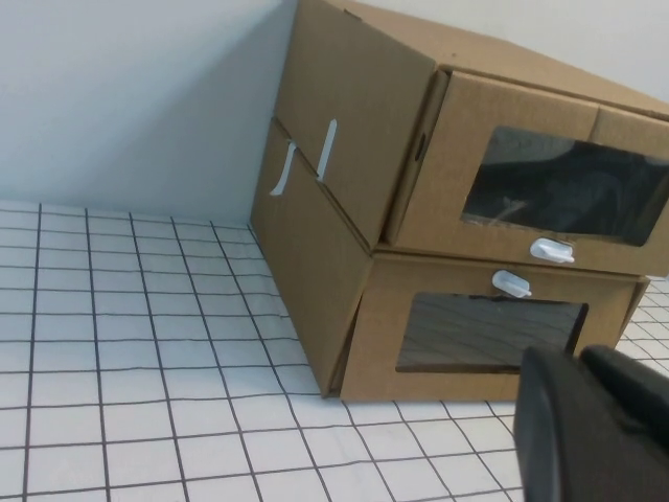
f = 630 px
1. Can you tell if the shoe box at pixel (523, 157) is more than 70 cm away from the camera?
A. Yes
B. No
B.
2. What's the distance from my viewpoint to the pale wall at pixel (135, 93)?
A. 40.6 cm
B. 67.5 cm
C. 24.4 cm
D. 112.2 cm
B.
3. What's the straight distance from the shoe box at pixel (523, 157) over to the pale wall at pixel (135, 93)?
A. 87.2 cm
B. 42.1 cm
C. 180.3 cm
B.
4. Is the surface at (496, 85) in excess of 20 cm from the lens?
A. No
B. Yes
B.
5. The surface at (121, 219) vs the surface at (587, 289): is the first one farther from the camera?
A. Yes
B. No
A.
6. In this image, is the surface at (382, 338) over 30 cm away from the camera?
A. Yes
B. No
A.
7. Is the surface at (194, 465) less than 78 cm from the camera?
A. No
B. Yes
B.
